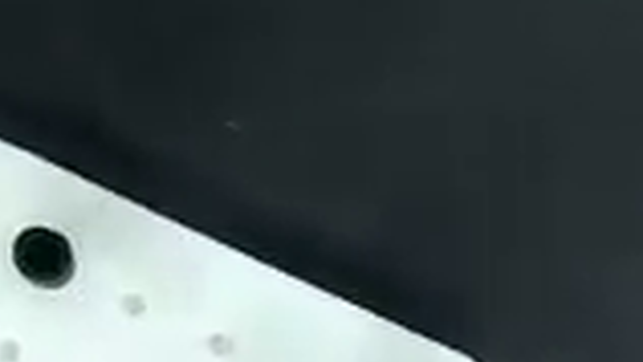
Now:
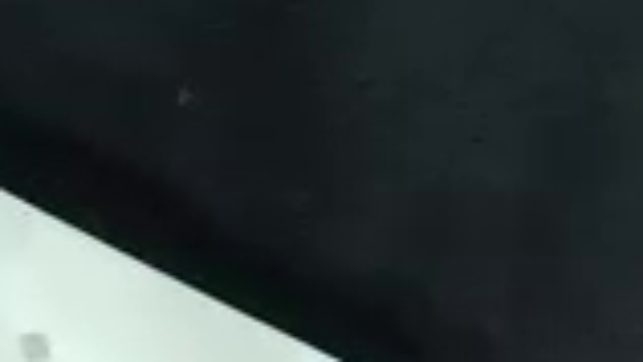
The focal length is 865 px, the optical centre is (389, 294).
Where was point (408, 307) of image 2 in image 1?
[410, 271]
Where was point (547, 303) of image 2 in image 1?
[512, 266]
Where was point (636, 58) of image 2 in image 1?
[568, 85]
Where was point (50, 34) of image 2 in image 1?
[130, 72]
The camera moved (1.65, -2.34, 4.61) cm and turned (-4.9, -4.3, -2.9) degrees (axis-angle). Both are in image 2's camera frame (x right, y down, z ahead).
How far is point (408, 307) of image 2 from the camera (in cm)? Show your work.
Same point in image 1: (410, 271)
Lens distortion: small
With the camera's turn undone = (410, 271) rotated by (4.9, 4.3, 2.9) degrees = (479, 199)
Shift in y = 199 − 307 = -108 px
Pixels from centre = 199 − 294 = -95 px
Depth = (focal length × move down − pixels from centre × move ahead) / shift = (865 × (-2.34) − (-95) × 4.61) / (-108) = (-2024.1 − (-437.95)) / (-108) = -1586.15 / (-108) = 14.7 cm
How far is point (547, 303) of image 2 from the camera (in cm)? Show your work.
Same point in image 1: (512, 266)
Lens distortion: small
With the camera's turn undone = (512, 266) rotated by (4.9, 4.3, 2.9) degrees = (583, 199)
Shift in y = 199 − 303 = -104 px
Pixels from centre = 199 − 294 = -95 px
Depth = (focal length × move down − pixels from centre × move ahead) / shift = (865 × (-2.34) − (-95) × 4.61) / (-104) = (-2024.1 − (-437.95)) / (-104) = -1586.15 / (-104) = 15.3 cm
